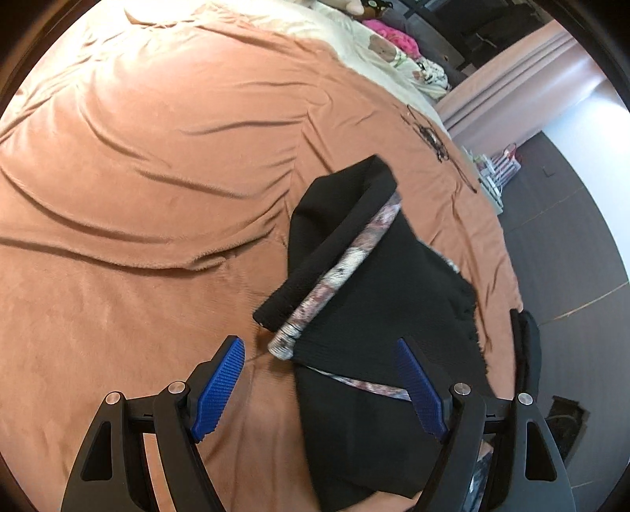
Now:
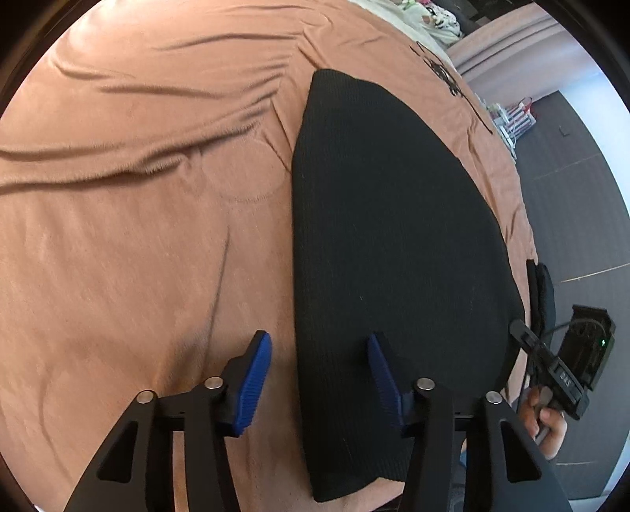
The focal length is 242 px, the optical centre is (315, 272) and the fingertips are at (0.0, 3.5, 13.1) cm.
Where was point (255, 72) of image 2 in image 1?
[270, 168]
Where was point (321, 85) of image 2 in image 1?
[323, 182]
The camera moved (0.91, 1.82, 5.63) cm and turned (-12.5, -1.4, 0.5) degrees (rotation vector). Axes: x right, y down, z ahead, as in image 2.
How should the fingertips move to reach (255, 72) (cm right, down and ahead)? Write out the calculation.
Same point in image 1: (270, 168)
Lens distortion: too large to triangulate
Depth by eye ≈ 15.2 cm
Right of the camera ≈ -5.3 cm
Down from the camera ≈ -17.5 cm
From the fingertips = (right, down, depth) - fingertips = (-5.3, -17.5, 15.2) - (0.0, 3.5, 13.1) = (-5.3, -21.0, 2.1) cm
Would the fingertips close on that exact spot? no
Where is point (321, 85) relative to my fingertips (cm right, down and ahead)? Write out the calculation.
Same point in image 1: (323, 182)
Lens distortion: too large to triangulate
Depth by eye ≈ 16.9 cm
Right of the camera ≈ 0.6 cm
Down from the camera ≈ -16.8 cm
From the fingertips = (right, down, depth) - fingertips = (0.6, -16.8, 16.9) - (0.0, 3.5, 13.1) = (0.6, -20.3, 3.8) cm
Would the fingertips close on that exact spot? no
